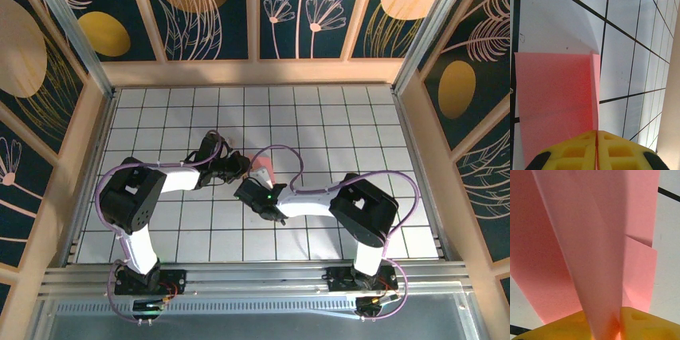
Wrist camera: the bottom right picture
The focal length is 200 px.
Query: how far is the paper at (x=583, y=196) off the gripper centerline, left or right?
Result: 1.3 centimeters left
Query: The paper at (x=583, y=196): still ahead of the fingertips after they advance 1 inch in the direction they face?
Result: yes
